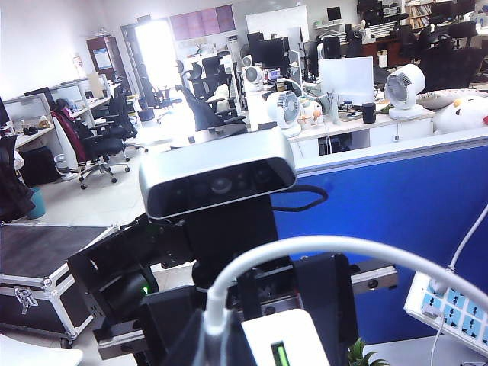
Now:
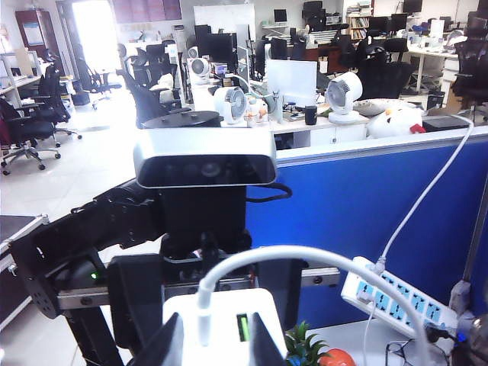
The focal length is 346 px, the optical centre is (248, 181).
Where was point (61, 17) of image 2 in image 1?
[126, 40]
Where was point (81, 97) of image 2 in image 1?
[146, 113]
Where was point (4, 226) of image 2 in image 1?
[80, 236]
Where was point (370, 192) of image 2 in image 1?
[432, 195]
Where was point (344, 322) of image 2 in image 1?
[410, 337]
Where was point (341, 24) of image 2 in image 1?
[400, 15]
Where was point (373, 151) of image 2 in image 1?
[432, 150]
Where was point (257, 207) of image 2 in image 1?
[305, 216]
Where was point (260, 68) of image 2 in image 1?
[313, 69]
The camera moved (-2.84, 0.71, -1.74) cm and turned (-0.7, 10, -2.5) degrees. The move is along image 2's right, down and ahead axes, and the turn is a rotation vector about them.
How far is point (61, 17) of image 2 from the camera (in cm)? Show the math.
Match in image 1: (126, 40)
Lens distortion: small
With the camera's turn undone = (126, 40) rotated by (0.7, -10, 2.5) degrees = (59, 16)
Parallax in x = 59 - 61 = -2 px, too small to triangulate
Depth by eye ≈ 455.4 cm
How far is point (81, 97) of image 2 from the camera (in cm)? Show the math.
Match in image 1: (146, 113)
Lens distortion: small
With the camera's turn undone = (146, 113) rotated by (0.7, -10, 2.5) degrees = (79, 98)
Parallax in x = 79 - 81 = -2 px, too small to triangulate
Depth by eye ≈ 489.6 cm
